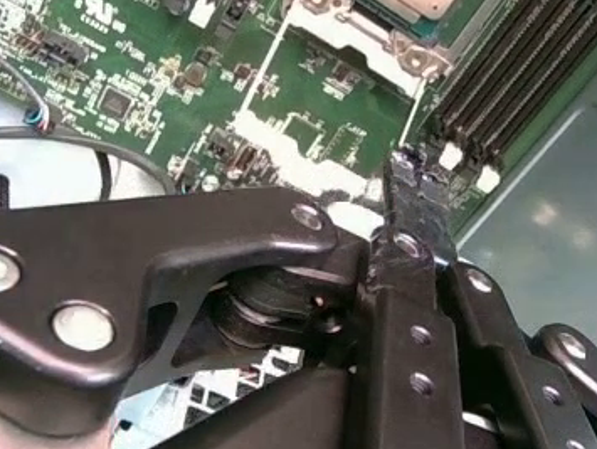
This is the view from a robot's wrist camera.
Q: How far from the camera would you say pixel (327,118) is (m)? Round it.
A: The depth is 0.29 m.
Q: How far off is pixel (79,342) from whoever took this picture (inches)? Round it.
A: Looks like 3 in.
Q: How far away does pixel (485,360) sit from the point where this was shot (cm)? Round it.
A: 10 cm.
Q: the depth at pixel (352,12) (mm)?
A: 259 mm, roughly.
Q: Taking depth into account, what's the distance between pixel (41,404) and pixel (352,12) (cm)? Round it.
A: Roughly 22 cm in a straight line.
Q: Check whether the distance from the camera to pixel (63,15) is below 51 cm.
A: Yes.
